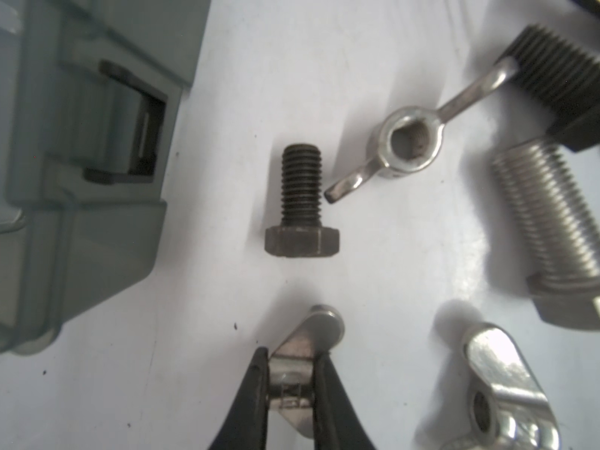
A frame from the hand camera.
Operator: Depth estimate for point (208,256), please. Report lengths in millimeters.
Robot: 99 millimeters
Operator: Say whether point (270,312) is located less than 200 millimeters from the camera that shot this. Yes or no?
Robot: yes
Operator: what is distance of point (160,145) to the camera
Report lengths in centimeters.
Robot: 7.8 centimeters
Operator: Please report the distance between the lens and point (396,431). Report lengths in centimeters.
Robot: 10.0 centimeters
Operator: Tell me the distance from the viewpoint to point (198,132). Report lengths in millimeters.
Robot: 93 millimeters
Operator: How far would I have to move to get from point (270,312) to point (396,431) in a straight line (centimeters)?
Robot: 6.4 centimeters
